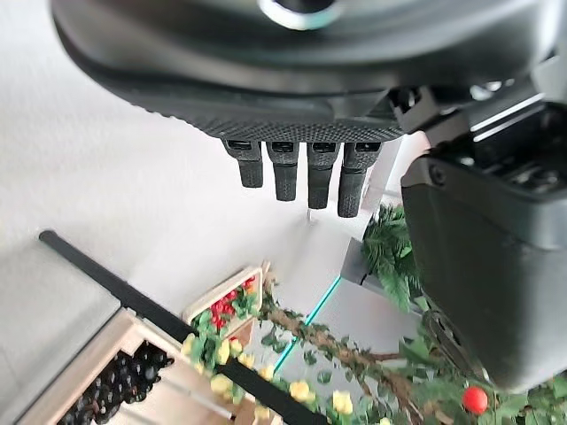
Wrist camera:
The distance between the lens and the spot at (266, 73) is 1.9 inches.
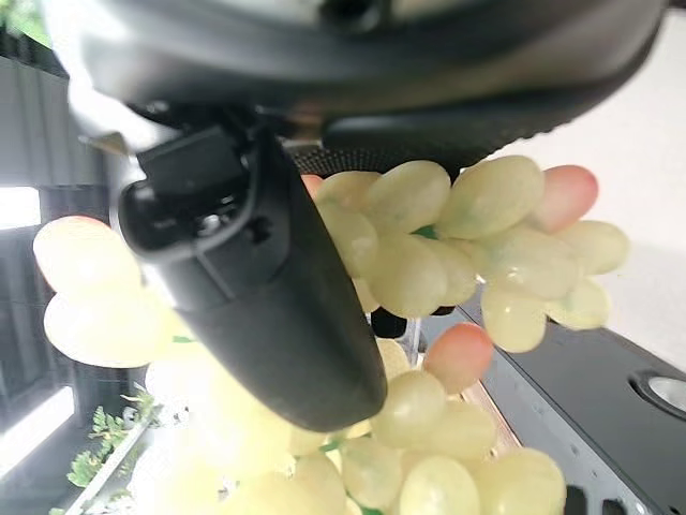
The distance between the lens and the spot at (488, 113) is 2.5 inches.
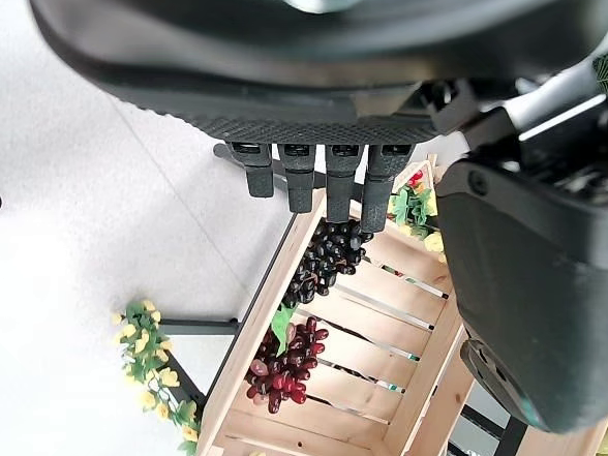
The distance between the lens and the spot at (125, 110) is 23.3 inches.
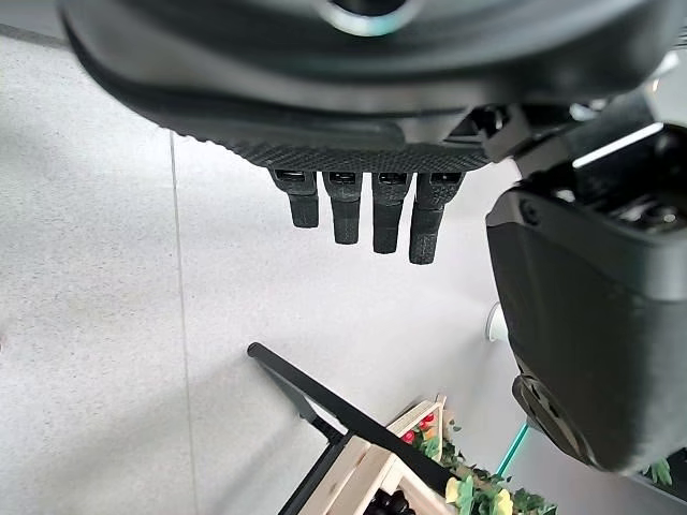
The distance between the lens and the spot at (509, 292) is 3.1 inches.
